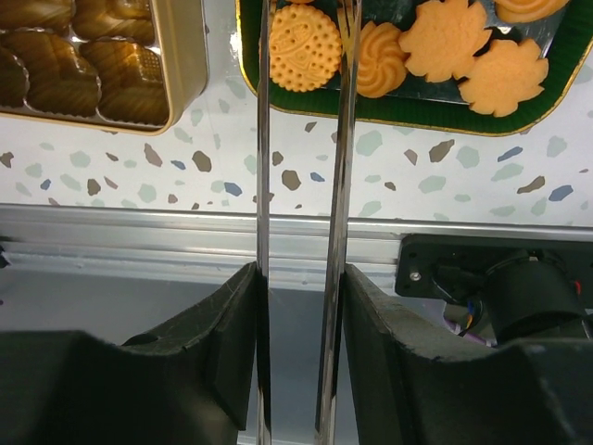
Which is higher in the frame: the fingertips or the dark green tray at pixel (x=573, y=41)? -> the dark green tray at pixel (x=573, y=41)
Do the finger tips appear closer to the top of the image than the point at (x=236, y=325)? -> yes
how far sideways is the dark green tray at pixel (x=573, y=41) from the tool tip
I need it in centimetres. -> right: 14.1 cm
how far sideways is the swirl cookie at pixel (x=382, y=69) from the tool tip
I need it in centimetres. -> right: 4.5 cm
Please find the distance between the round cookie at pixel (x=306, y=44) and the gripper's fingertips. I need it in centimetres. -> 13.3 cm
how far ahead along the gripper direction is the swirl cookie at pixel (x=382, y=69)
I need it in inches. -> 4.7 in
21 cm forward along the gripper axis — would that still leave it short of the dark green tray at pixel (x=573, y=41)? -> no
